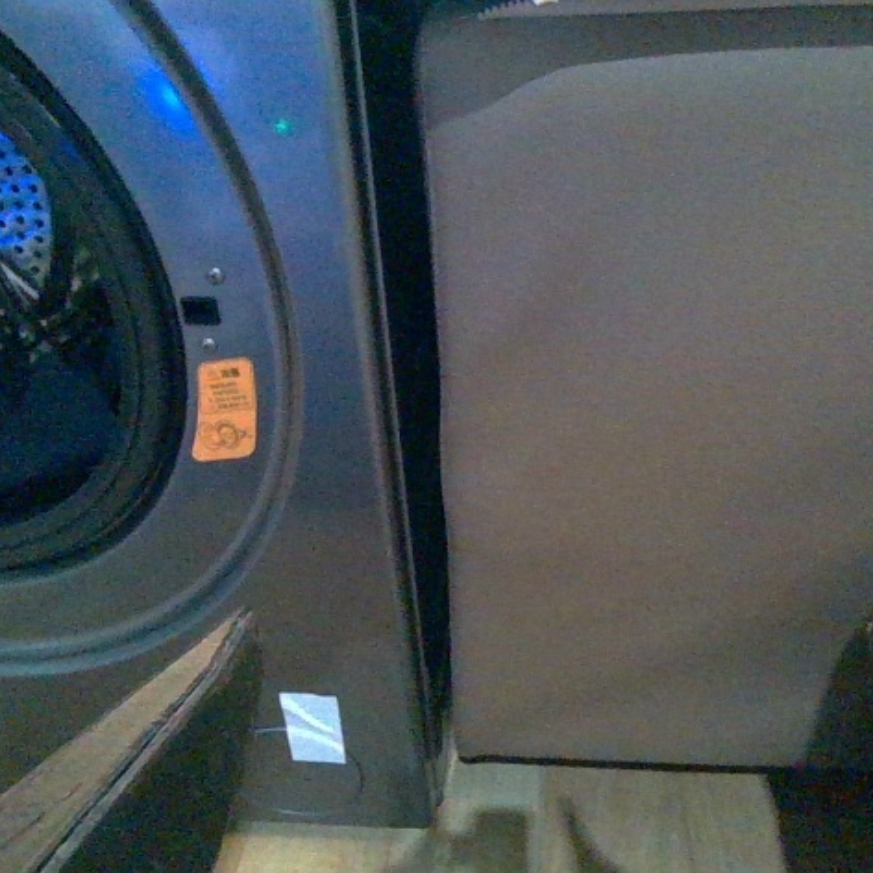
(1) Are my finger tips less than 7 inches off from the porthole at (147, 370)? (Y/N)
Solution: N
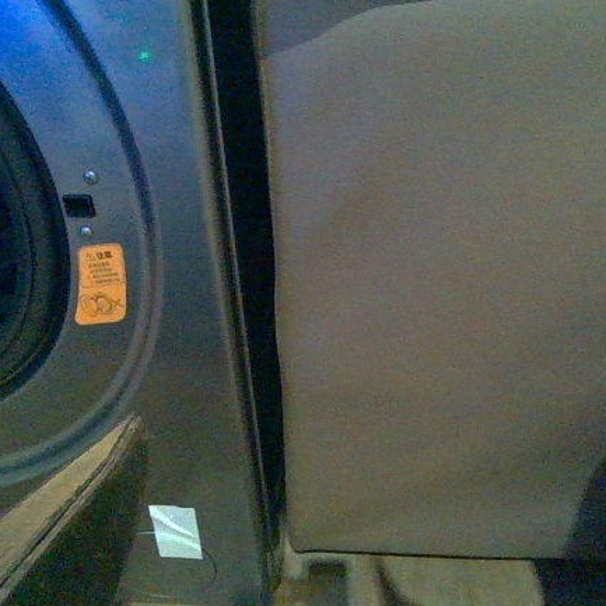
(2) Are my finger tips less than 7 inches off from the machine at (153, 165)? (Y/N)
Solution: N
